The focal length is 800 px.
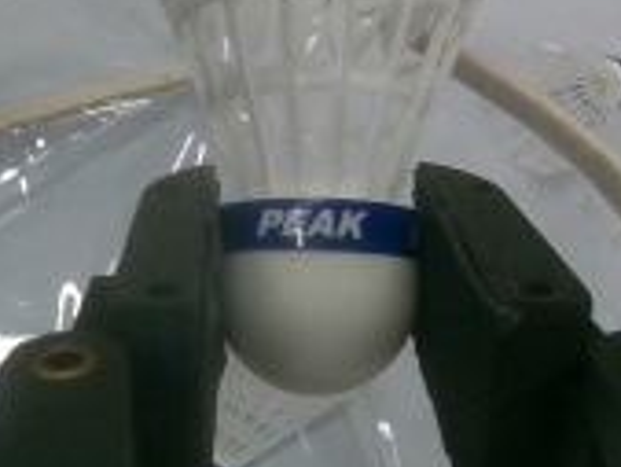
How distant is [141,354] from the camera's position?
0.075 metres

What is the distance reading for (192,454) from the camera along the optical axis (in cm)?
7.9

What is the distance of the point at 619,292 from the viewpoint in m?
0.403

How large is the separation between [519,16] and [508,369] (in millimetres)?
394

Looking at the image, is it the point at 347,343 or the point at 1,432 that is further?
the point at 347,343

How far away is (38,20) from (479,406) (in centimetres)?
33.6

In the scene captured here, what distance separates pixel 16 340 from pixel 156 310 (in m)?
0.272

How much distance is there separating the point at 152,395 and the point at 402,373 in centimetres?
29.1

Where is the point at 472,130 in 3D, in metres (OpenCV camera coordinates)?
(0.080, -0.052, 0.407)

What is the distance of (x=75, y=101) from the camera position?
0.347m

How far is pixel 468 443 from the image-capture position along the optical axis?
3.32 inches

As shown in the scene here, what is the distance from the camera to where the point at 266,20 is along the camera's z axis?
7.7 cm

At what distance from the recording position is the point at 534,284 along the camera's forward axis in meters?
0.080

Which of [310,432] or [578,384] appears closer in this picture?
[578,384]

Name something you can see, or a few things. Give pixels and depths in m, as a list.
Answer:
- shuttlecock (317, 296): 0.087 m

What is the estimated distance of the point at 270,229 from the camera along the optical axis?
8.7 centimetres

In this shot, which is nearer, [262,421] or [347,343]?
[347,343]

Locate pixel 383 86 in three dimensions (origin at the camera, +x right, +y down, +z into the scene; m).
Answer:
(0.007, -0.015, 0.080)
